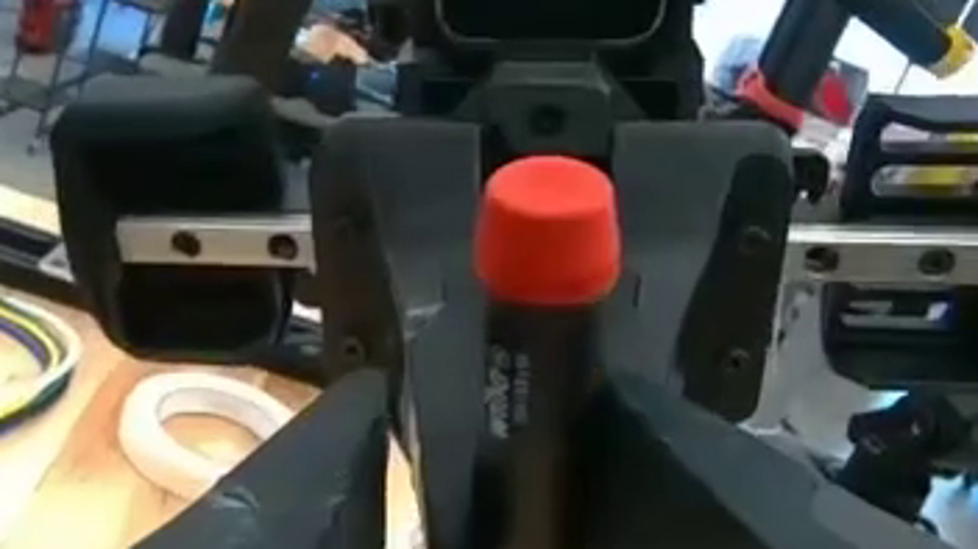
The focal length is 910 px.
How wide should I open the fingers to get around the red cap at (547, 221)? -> My estimate is 1.4 centimetres.
